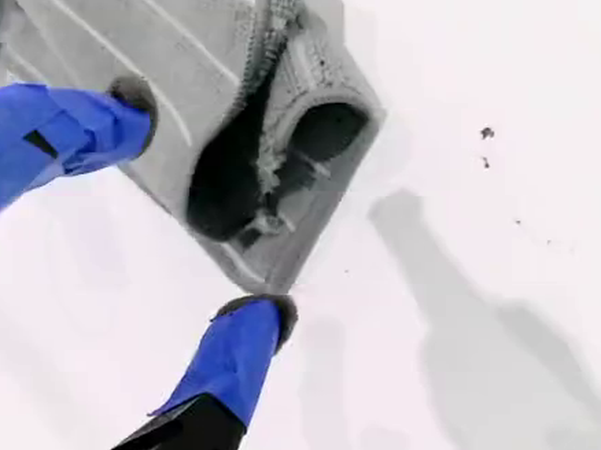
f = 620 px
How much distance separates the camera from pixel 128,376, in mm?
294mm

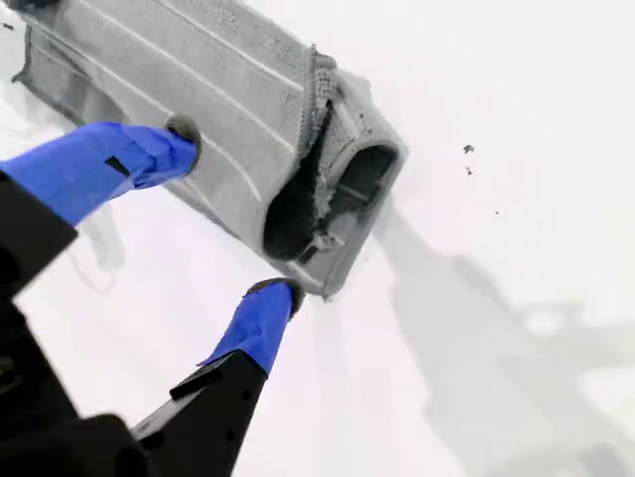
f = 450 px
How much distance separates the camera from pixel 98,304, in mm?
336mm

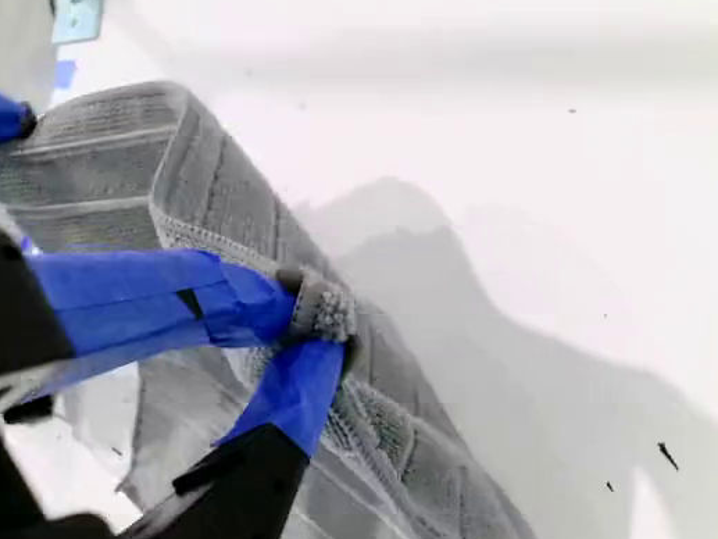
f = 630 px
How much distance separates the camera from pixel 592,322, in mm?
200mm

